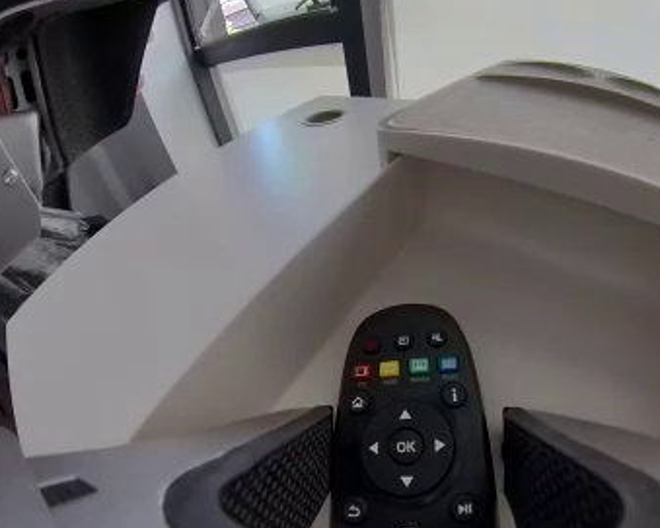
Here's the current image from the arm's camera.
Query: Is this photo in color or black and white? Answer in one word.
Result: Color
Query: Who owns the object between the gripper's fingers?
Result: The photo doesn't show who owns it, so I can't tell.
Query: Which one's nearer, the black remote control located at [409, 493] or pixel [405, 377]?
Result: Of the black remote control located at [409, 493] and pixel [405, 377], the lower depth value goes to the black remote control located at [409, 493].
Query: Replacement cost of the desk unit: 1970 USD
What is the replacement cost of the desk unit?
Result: The replacement cost of the desk unit is 1970 USD.
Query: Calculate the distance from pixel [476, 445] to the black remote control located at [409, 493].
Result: The distance from pixel [476, 445] to the black remote control located at [409, 493] is 2.9 centimetres.
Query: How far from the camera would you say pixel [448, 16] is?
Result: In camera coordinates, pixel [448, 16] has a depth of 55.7 centimetres.
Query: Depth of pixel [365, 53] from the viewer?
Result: From the lens, pixel [365, 53] is about 65.6 centimetres away.
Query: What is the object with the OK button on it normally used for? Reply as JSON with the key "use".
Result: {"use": "controlling a TV or media box from a distance"}
